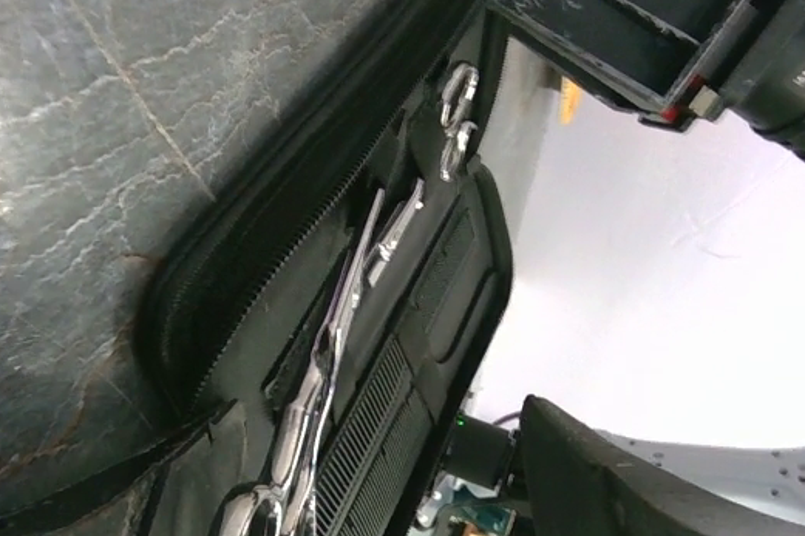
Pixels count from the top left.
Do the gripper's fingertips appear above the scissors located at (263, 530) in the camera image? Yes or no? yes
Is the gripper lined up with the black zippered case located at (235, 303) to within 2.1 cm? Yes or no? no
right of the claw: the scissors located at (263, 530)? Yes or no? no
